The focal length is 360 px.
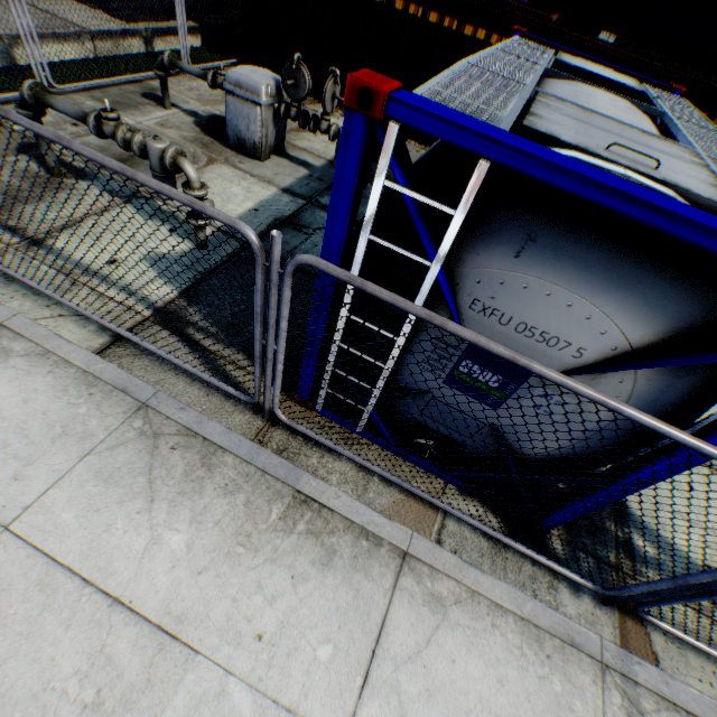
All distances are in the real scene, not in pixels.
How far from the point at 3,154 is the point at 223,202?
3.37 m

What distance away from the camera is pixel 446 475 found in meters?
3.78

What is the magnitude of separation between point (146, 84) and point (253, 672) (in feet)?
38.1

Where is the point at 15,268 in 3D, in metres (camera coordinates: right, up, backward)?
(-4.15, 1.09, -4.33)

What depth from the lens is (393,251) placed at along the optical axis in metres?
2.50

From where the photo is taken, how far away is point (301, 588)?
9.65 ft

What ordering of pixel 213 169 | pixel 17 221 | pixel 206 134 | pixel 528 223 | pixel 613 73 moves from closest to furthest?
1. pixel 528 223
2. pixel 17 221
3. pixel 613 73
4. pixel 213 169
5. pixel 206 134

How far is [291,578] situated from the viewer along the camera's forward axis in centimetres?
297

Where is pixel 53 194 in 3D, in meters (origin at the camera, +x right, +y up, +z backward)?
(-4.55, 2.45, -5.35)

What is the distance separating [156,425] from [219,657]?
2021 mm

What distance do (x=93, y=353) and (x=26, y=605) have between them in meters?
2.29

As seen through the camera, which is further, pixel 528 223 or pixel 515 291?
pixel 515 291

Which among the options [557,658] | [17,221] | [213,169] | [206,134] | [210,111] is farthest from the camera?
[210,111]

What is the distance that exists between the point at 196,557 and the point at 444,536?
7.28 feet

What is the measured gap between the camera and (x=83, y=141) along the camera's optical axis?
254 inches

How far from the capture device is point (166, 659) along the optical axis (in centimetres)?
250

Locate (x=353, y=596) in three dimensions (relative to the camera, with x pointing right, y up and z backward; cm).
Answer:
(-4, -198, -299)

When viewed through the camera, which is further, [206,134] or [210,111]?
[210,111]

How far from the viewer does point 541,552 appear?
3582mm

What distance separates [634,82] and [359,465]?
6.96 metres

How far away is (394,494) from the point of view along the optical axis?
3.62m

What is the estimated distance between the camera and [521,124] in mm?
2104

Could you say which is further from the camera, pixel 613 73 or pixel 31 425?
pixel 613 73
